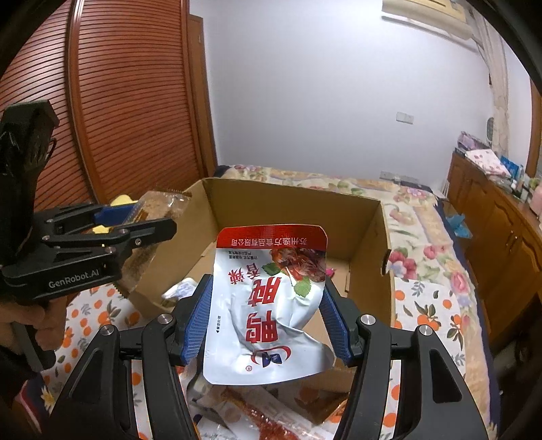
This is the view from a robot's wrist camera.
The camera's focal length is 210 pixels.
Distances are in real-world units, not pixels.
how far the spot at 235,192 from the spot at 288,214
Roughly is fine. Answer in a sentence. The distance separating the spot at 235,192 and the spot at 288,214 is roughly 0.1 meters.
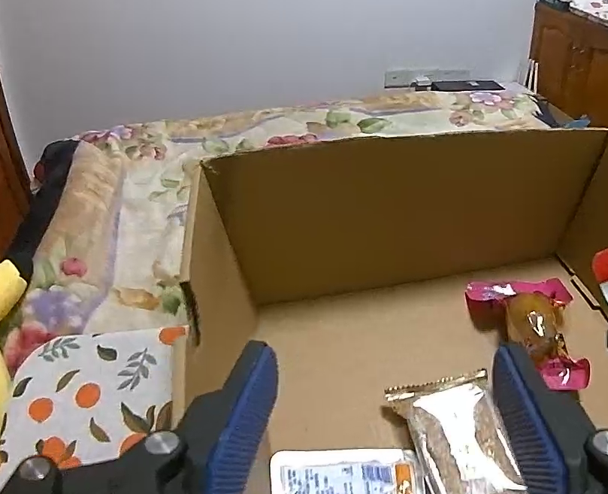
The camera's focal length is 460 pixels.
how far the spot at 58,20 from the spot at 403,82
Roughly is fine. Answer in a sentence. The distance separating the spot at 58,20 and the spot at 403,82 is roughly 1.6 meters.
